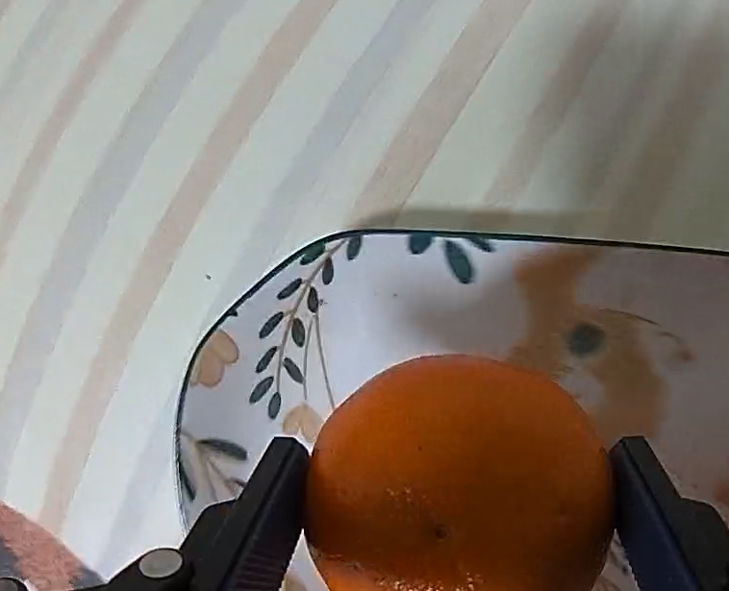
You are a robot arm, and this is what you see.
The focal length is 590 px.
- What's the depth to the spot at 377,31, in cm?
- 23.7 cm
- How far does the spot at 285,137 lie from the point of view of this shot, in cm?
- 23.2 cm
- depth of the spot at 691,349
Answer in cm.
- 18.8 cm
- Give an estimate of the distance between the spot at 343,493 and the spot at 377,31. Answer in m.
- 0.203 m
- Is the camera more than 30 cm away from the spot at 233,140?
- no
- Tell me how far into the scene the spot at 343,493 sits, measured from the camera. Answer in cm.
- 9.8 cm
